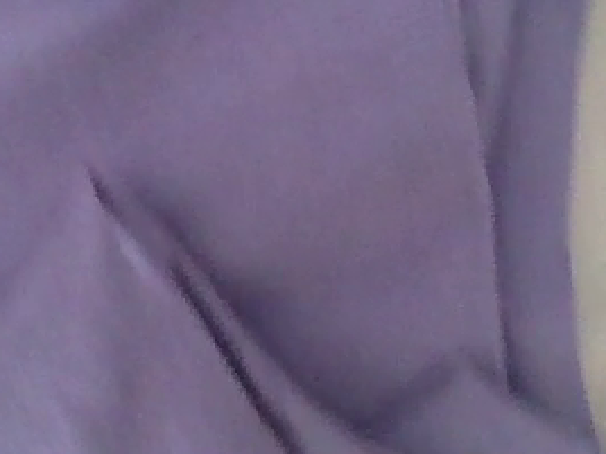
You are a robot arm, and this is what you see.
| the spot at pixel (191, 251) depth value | 163 millimeters |
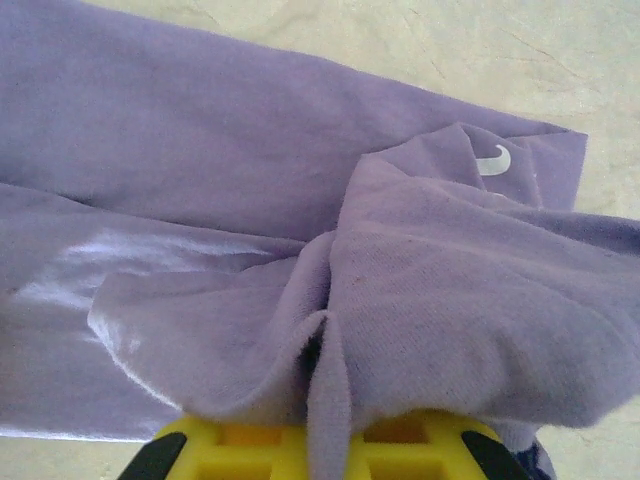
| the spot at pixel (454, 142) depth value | 200 millimeters |
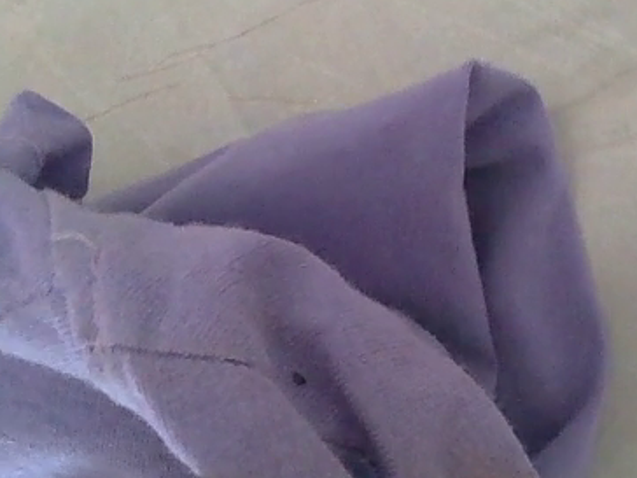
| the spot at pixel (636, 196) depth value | 136 millimeters |
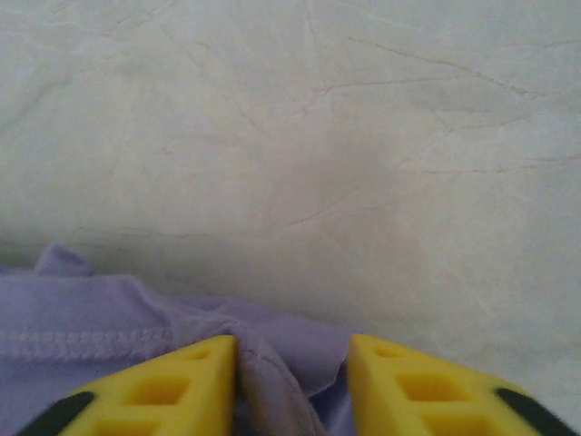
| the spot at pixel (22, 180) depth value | 139 millimeters |
